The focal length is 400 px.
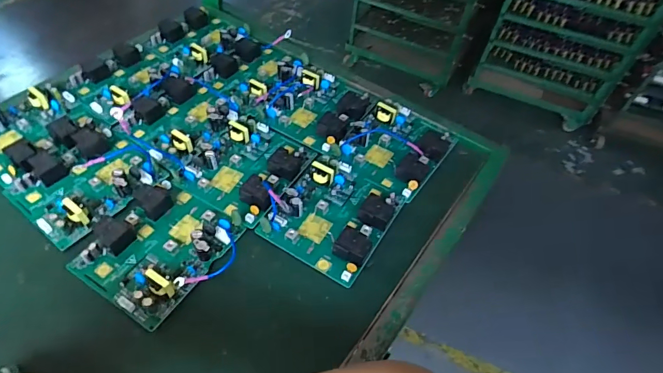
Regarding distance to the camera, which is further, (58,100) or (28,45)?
(28,45)

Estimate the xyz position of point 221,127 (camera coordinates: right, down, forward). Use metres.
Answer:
(-0.137, -0.073, 0.491)

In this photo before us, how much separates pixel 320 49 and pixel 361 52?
29.5cm

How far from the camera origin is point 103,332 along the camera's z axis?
0.333m

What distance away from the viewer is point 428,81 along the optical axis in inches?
76.47

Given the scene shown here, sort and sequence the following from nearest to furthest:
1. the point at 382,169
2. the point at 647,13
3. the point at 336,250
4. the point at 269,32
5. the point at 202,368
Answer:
the point at 202,368, the point at 336,250, the point at 382,169, the point at 647,13, the point at 269,32

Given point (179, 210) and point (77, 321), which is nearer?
point (77, 321)

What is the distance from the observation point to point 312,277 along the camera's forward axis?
38.0cm

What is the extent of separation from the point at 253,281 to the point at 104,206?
0.587ft

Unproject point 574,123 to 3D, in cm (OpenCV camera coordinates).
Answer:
(108.5, -28.1, 182.4)

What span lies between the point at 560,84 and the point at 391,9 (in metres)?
0.818

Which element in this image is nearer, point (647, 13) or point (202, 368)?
point (202, 368)

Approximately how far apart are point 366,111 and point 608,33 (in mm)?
1505

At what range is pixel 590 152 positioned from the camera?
6.029ft

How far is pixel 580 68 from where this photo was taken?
1683 mm

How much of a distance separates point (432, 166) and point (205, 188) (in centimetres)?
26.4

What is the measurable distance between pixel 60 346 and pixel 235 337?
14.5 cm

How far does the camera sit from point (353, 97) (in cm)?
52.4

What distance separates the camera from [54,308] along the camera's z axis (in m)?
0.346

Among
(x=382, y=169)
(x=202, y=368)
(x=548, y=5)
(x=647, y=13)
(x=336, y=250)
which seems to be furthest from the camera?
(x=548, y=5)

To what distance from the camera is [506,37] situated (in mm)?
1733

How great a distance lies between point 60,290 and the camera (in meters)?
0.359

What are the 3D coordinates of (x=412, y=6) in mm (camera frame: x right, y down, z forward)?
(368, -816, 1857)
